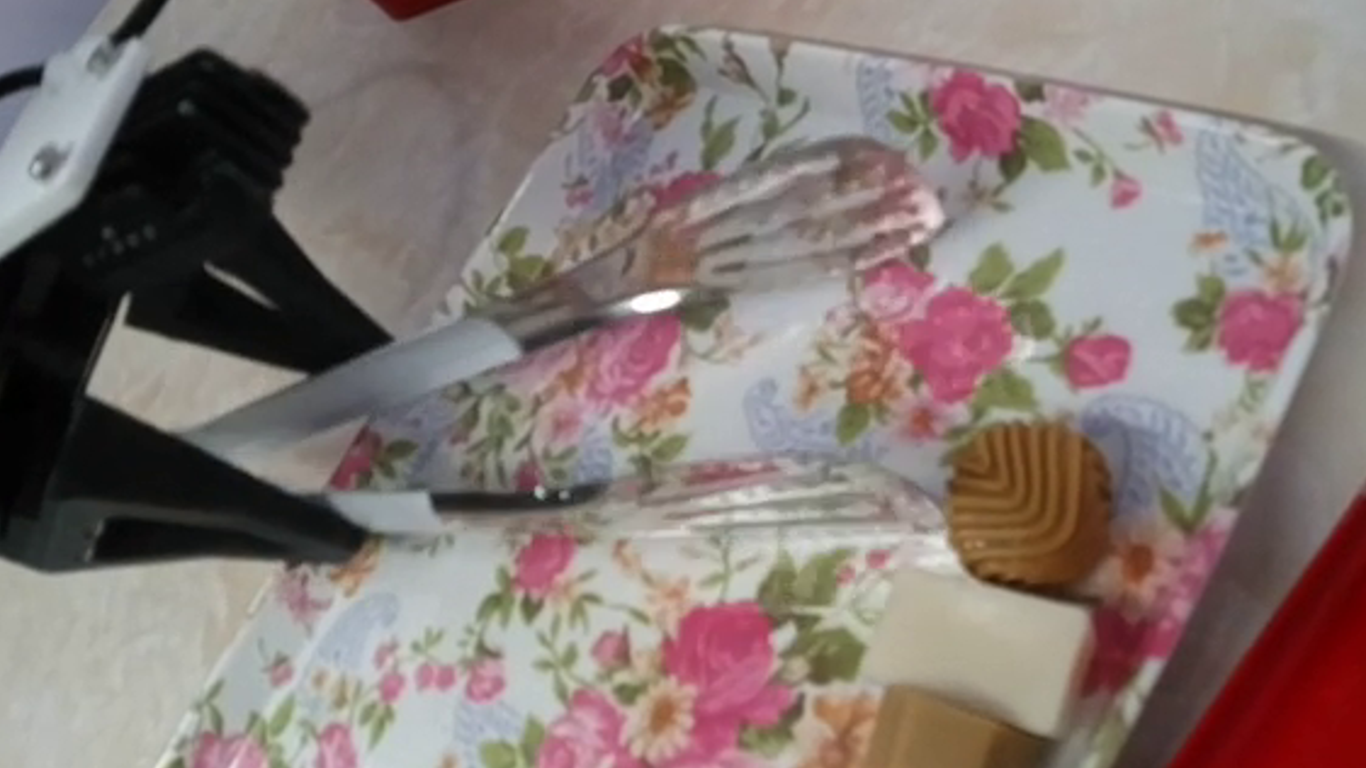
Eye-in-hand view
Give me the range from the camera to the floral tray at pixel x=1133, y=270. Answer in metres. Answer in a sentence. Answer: Looking through the camera, the floral tray at pixel x=1133, y=270 is about 0.233m away.
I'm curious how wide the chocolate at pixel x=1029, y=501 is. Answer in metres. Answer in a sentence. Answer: From the image, the width of the chocolate at pixel x=1029, y=501 is estimated at 0.029m.
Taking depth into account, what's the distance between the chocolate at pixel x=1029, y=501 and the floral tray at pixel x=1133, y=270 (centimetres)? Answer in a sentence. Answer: The distance from the chocolate at pixel x=1029, y=501 to the floral tray at pixel x=1133, y=270 is 5.4cm.
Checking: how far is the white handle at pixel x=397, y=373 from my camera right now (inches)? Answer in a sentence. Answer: The white handle at pixel x=397, y=373 has a depth from the camera of 11.6in.
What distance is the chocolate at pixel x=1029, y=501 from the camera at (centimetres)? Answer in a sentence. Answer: In camera coordinates, the chocolate at pixel x=1029, y=501 has a depth of 20.7cm.
